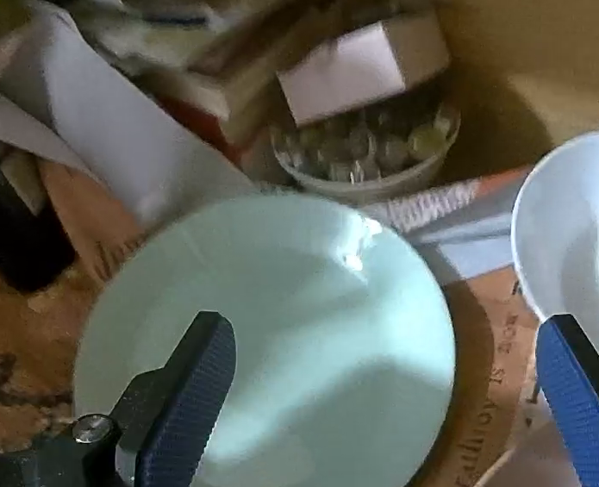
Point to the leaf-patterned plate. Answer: The camera can't see the leaf-patterned plate from here.
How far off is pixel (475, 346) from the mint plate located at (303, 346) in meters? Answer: Roughly 0.082 m
